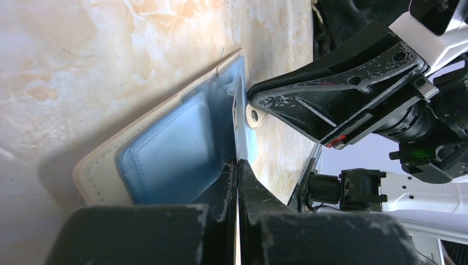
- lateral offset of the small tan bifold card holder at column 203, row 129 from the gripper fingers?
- Left: 0.019 m
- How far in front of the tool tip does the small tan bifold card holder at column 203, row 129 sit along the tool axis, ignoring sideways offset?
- 0.008 m
